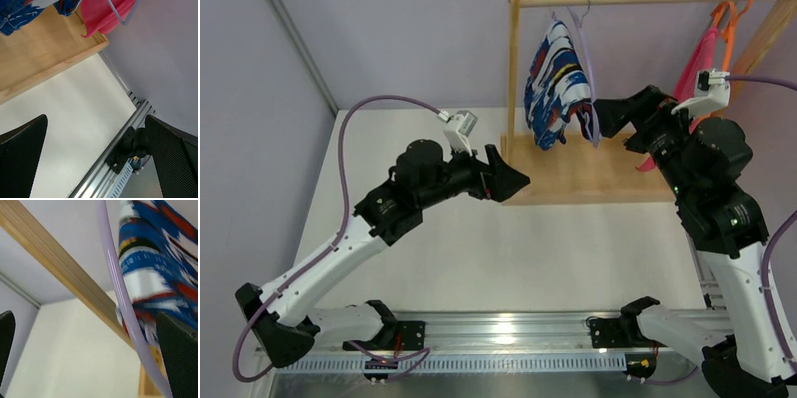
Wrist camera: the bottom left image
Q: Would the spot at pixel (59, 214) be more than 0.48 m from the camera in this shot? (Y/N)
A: Y
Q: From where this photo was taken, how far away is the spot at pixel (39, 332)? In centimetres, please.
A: 101.3 cm
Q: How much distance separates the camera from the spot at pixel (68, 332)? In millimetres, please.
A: 910 mm
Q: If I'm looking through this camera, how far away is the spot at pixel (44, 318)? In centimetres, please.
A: 105.4 cm
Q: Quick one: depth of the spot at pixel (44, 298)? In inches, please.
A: 42.8 in
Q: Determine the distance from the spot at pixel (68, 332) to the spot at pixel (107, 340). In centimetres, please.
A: 19.5 cm
